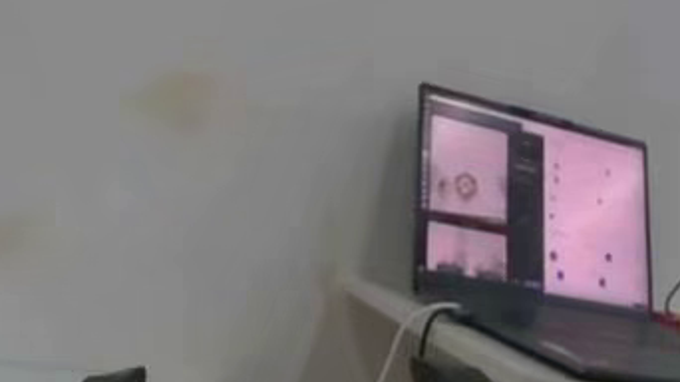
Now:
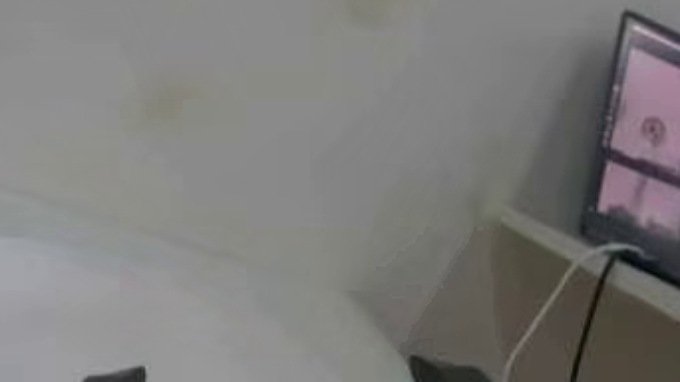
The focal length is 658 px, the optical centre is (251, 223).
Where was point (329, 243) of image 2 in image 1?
[190, 341]
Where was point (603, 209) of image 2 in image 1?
[432, 266]
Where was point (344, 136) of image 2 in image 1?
[186, 236]
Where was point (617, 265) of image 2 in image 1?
[435, 325]
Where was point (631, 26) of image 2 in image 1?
[428, 96]
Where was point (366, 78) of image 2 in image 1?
[197, 180]
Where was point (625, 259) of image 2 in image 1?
[446, 315]
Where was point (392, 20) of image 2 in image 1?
[212, 124]
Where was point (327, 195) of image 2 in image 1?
[179, 295]
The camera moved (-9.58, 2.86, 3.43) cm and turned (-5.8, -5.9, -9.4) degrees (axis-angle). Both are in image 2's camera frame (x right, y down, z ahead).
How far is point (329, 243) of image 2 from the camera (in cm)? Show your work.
Match in image 1: (190, 341)
Lens distortion: small
Without the rotation = (190, 341) rotated by (5.8, 5.9, 9.4) degrees = (245, 267)
Shift in x = 245 - 329 = -84 px
Pixels from centre = 245 - 251 = -6 px
Depth = (focal length × move right - pixels from centre × move ahead) / shift = (658 × (-9.58) - (-6) × 3.43) / (-84) = (-6303.64 - (-20.58)) / (-84) = -6283.06 / (-84) = 74.8 cm
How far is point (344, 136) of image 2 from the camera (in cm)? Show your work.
Match in image 1: (186, 236)
Lens distortion: small
Without the rotation = (186, 236) rotated by (5.8, 5.9, 9.4) degrees = (258, 164)
Shift in x = 258 - 344 = -86 px
Pixels from centre = 258 - 251 = 7 px
Depth = (focal length × move right - pixels from centre × move ahead) / shift = (658 × (-9.58) - 7 × 3.43) / (-86) = (-6303.64 - 24.01) / (-86) = -6327.65 / (-86) = 73.6 cm
